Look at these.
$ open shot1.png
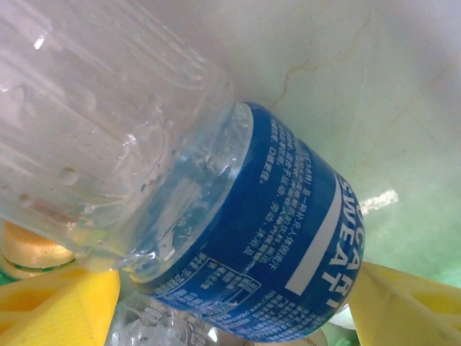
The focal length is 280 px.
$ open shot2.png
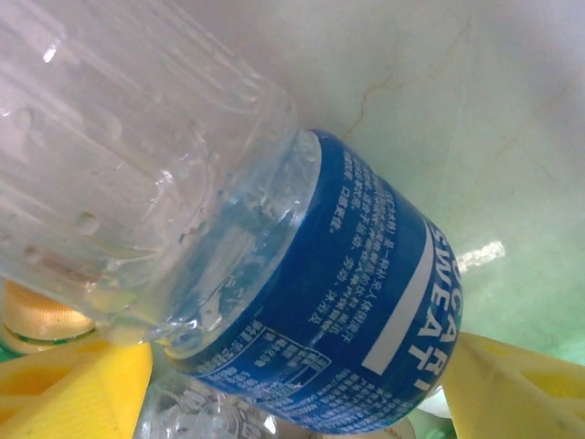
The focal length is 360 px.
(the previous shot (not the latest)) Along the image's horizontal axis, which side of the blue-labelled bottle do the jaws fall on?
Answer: right
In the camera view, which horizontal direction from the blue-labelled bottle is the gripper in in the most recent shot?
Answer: right
